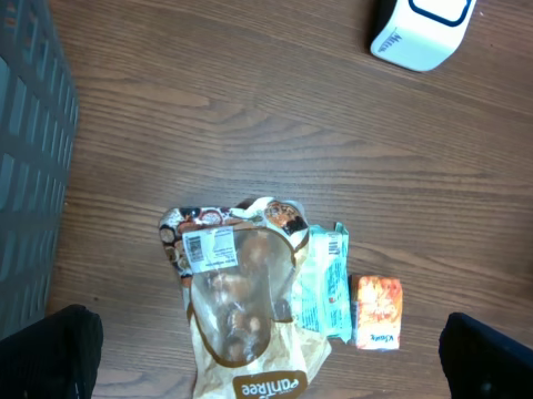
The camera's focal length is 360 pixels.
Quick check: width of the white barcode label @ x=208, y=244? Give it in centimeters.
4.7 cm.
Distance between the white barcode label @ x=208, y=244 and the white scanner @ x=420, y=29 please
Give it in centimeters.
31.7 cm.
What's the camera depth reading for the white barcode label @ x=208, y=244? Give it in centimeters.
34.1 cm.
